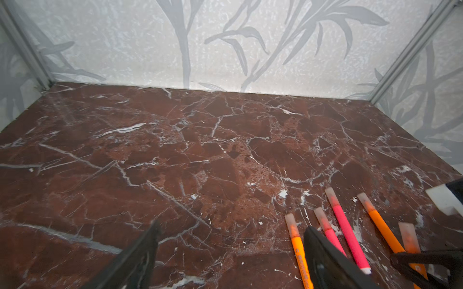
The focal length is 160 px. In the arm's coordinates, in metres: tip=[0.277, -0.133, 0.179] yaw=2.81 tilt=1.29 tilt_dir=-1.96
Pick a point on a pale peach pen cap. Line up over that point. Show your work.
Pale peach pen cap: at (293, 230)
Spot straight below the gripper: (207, 288)
Error right in the picture ≈ 0.134 m
Error up in the picture ≈ 0.068 m
Picture right, in the arm's axes = (cos(yaw), sin(yaw)) = (cos(2.81), sin(2.81)) = (-0.946, 0.326)
Picture up, in the arm's axes = (-sin(yaw), cos(yaw)) = (-0.326, -0.946)
Move = error right × picture right + error up × picture up = 0.134 × (-0.946, 0.326) + 0.068 × (-0.326, -0.946) = (-0.149, -0.021) m
Goal = tip + move = (0.277, -0.133) + (-0.149, -0.021) = (0.128, -0.154) m
Length of the move = √((-0.149)² + (-0.021)²) = 0.150 m
Already lined up (within 0.02 m)? 0.150 ≥ 0.02, so no
